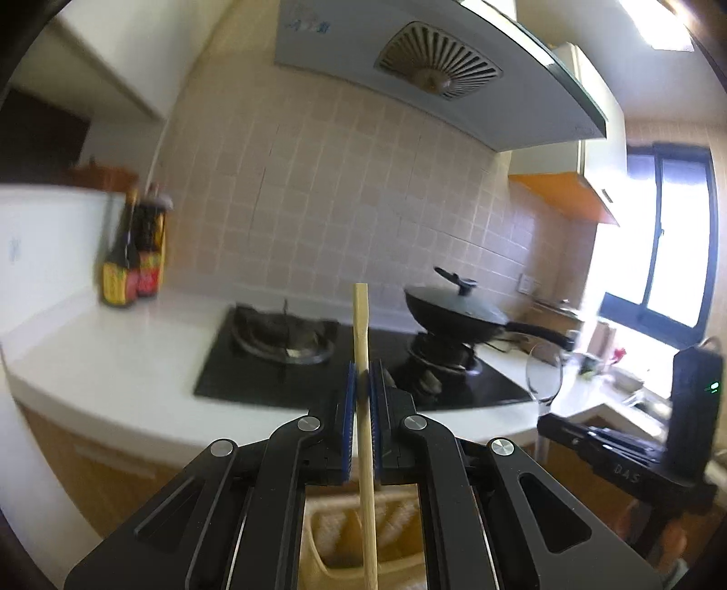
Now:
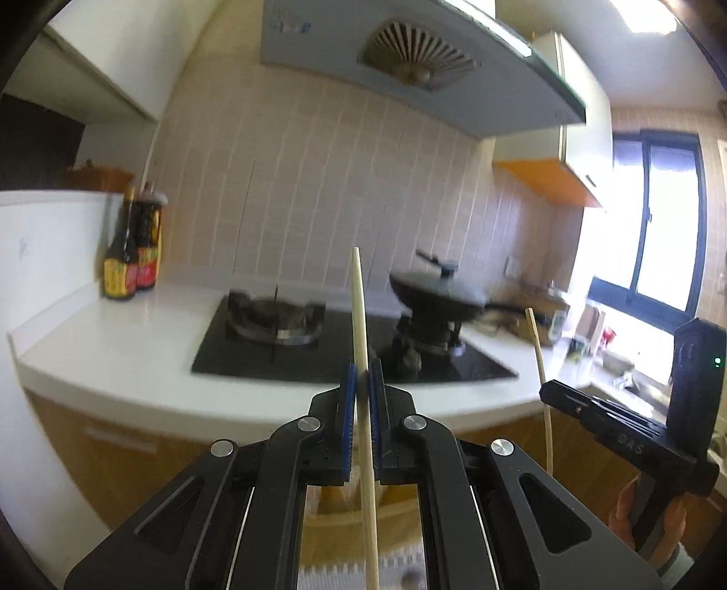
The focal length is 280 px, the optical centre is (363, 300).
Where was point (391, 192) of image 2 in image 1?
[406, 203]
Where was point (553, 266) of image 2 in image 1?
[565, 282]
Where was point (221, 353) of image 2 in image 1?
[225, 374]
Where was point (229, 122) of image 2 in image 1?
[239, 124]
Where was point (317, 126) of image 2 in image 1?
[331, 132]
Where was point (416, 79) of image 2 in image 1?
[436, 86]
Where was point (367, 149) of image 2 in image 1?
[383, 158]
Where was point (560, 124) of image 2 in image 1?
[579, 138]
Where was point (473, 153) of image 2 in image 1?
[490, 165]
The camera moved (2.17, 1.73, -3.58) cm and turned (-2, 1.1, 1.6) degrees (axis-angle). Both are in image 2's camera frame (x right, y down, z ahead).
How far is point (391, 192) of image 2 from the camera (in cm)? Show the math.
Match in image 1: (406, 203)
Lens distortion: too large to triangulate
Depth by eye ~ 90.6 cm
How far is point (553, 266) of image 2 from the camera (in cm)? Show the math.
Match in image 1: (565, 282)
Lens distortion: too large to triangulate
Depth by eye ~ 122.2 cm
